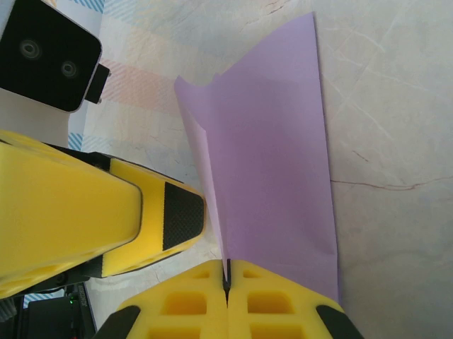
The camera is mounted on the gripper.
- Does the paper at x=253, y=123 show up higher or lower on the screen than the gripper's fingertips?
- The paper at x=253, y=123 is higher in the photo.
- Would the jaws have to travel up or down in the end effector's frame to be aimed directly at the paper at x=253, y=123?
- In the end effector's frame, pointing straight at the paper at x=253, y=123 requires the gripper to move up.
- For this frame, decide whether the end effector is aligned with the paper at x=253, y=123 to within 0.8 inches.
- No.
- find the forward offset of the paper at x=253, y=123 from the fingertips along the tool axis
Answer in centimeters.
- The approach-axis offset between the TCP and the paper at x=253, y=123 is 6.5 centimeters.
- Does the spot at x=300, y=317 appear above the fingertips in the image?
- No.
